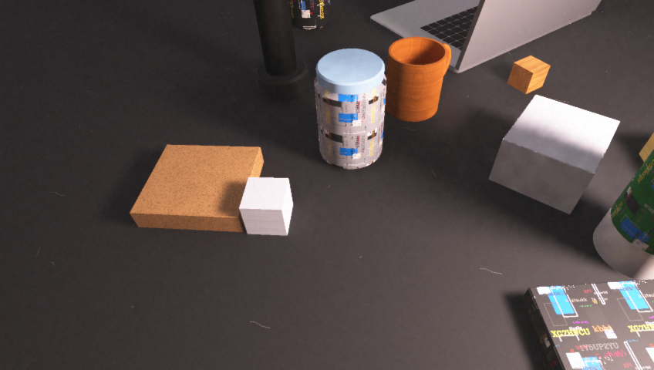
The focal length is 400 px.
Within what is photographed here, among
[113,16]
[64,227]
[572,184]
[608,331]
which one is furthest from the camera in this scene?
[113,16]

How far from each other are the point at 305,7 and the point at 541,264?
0.58 metres

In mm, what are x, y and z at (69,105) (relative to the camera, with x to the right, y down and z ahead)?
(-411, -126, 639)

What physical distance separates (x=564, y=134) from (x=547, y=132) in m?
0.02

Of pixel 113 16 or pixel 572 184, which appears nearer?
pixel 572 184

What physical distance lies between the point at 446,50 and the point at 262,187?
304mm

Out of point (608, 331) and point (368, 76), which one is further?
point (368, 76)

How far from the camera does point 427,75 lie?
0.52 m

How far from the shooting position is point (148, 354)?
0.36 metres

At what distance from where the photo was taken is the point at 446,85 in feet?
2.05

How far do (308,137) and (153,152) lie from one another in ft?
0.70

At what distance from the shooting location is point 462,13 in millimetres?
762

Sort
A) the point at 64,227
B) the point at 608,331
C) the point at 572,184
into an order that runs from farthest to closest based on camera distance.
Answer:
the point at 64,227 → the point at 572,184 → the point at 608,331

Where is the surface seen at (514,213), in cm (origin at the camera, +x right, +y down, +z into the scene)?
(20.9, 3.2, 44.9)

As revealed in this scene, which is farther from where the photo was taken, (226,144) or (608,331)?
(226,144)

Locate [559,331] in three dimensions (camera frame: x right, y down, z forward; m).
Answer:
(0.195, 0.123, 0.337)

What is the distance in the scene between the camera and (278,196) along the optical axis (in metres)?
0.42

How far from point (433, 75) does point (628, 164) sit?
0.26m

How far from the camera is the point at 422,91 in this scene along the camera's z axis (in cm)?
53.2

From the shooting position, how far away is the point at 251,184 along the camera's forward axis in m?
0.44

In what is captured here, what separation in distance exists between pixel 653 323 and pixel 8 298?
60.3 cm

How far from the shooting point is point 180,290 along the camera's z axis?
0.40 meters

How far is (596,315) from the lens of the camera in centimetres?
34.4
